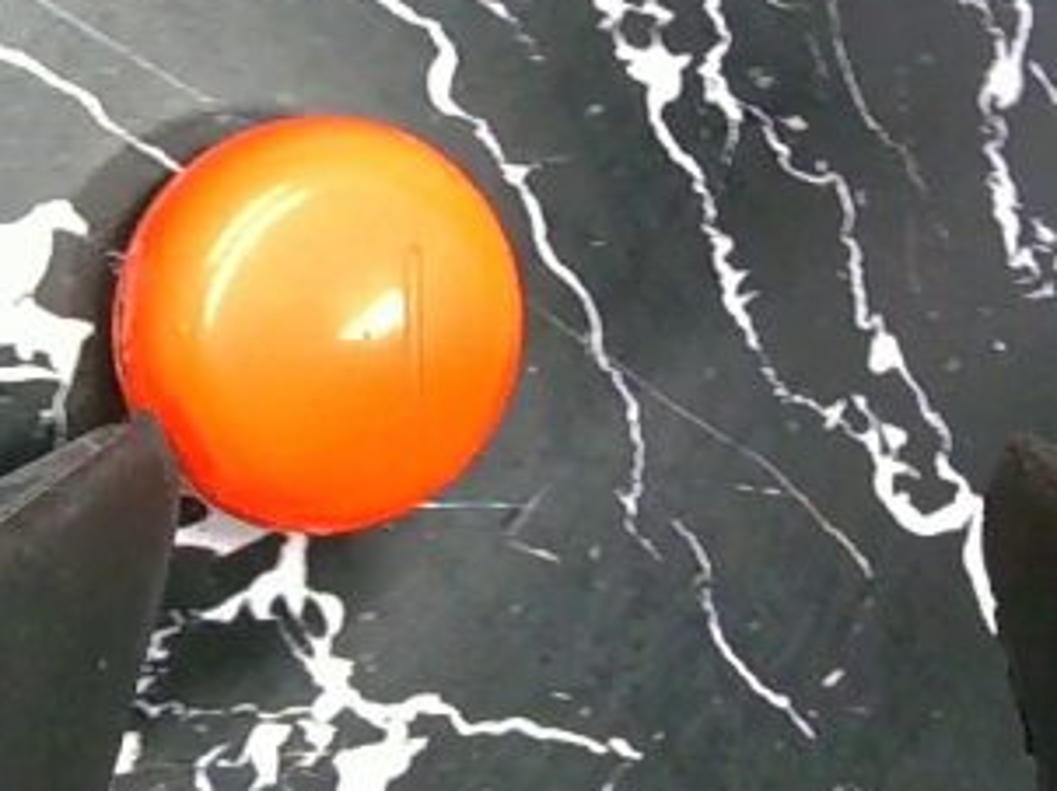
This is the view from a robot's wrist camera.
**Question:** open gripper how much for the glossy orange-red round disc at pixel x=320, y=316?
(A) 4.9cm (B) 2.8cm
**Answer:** (A)

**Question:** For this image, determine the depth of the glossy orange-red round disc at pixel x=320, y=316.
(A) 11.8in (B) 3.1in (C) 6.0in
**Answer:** (C)

